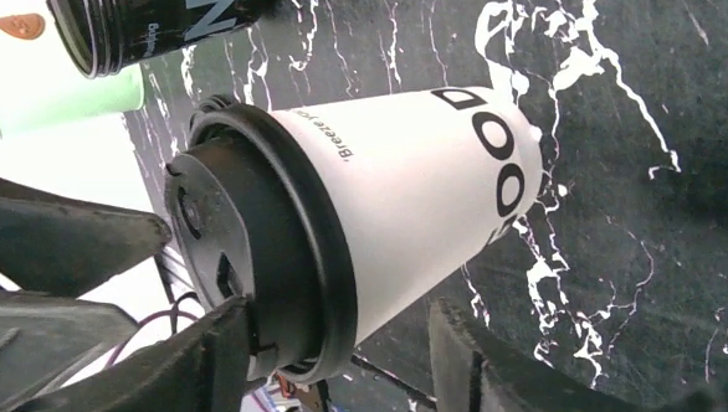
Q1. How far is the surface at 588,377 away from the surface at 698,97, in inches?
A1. Approximately 4.8 inches.

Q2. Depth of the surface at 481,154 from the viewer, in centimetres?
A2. Approximately 18.6 centimetres.

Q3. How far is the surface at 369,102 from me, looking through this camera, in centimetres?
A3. Approximately 18.9 centimetres.

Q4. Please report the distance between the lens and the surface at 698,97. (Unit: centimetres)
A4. Approximately 15.8 centimetres.

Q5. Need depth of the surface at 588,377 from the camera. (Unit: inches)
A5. Approximately 8.8 inches.

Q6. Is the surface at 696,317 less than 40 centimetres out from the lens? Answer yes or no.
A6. Yes.

